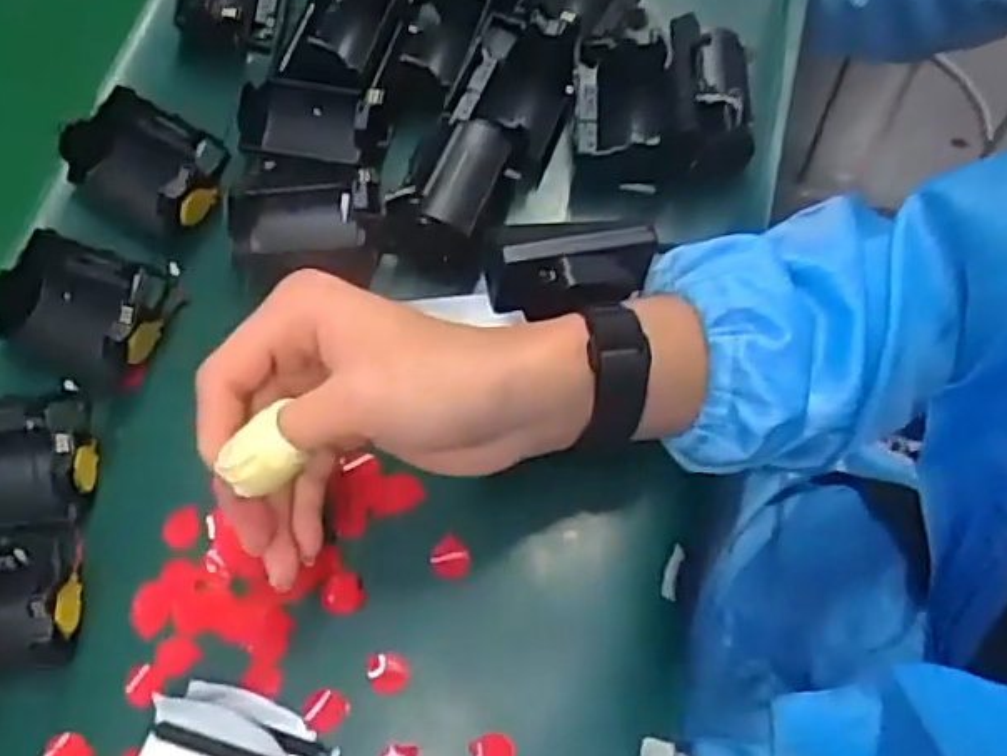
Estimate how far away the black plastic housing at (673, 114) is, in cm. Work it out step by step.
Edge pixels: (573, 106), (751, 105)
Real span ≈ 9.0 cm
Span in pixels = √((751 - 573)² + (106 - 105)²) = 178 px
Focal length ≈ 950 px
Distance from the camera = focal length · real span / span in pixels = 950 · 9.0 / 178 = 48.0 cm
